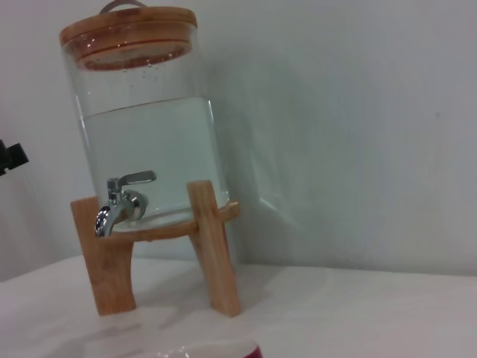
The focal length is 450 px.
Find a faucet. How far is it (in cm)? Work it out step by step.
Location: (127, 204)
Edges: (109, 199), (145, 209)
Span in the image = sqrt((145 - 109)**2 + (209 - 199)**2) = 37 px
Actual span ~ 4.0 cm
Distance = focal length * actual span / span in the image = 450 * 4.0 / 37 = 48.6 cm
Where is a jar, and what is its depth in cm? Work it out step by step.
Location: (133, 61)
Edges: (80, 127), (206, 97)
Span in the image = sqrt((206 - 80)**2 + (127 - 97)**2) = 130 px
Actual span ~ 14.1 cm
Distance = focal length * actual span / span in the image = 450 * 14.1 / 130 = 48.8 cm
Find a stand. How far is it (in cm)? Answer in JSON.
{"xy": [108, 255], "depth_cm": 54.1}
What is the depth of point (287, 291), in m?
0.514
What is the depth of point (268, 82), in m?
0.555
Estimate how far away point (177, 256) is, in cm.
75.3
